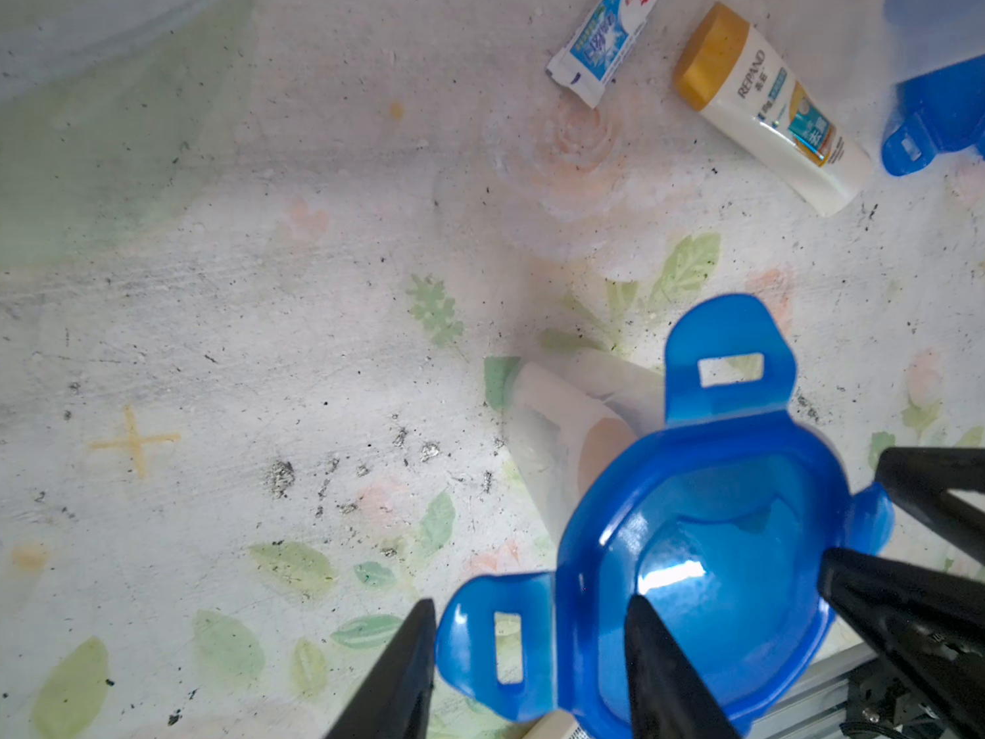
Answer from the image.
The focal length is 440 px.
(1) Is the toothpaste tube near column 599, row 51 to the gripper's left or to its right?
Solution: Right
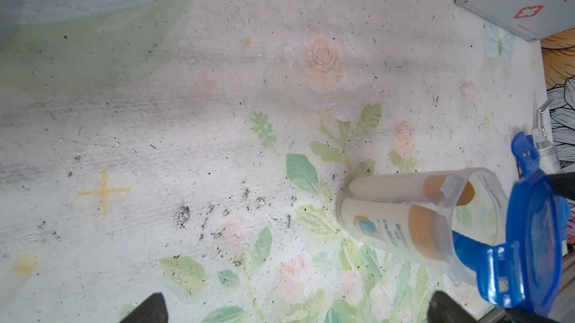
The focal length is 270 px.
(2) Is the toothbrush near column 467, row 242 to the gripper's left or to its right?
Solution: Right
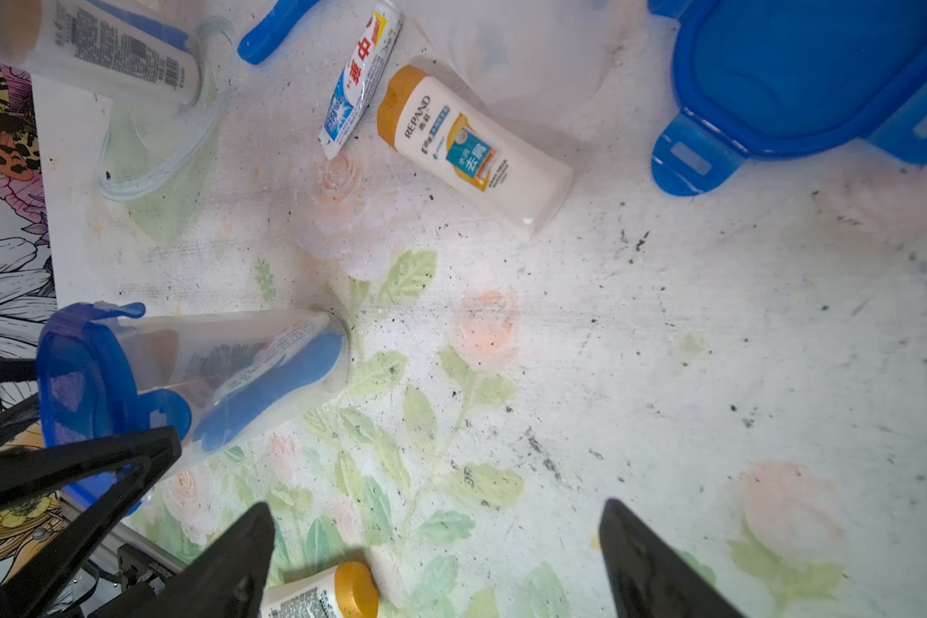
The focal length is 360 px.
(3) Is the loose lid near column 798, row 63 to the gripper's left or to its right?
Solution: Right
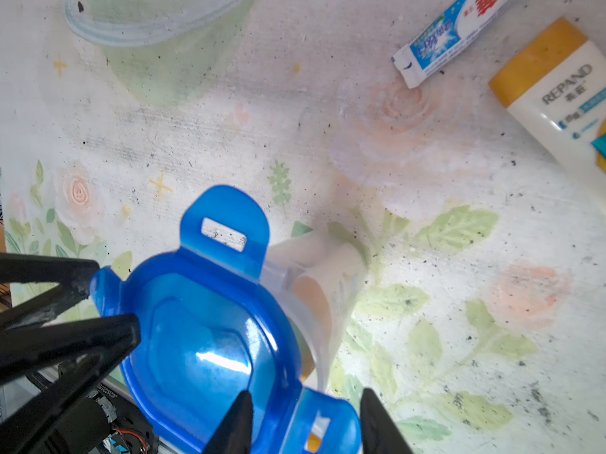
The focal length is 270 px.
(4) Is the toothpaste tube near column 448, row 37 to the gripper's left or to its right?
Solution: Right
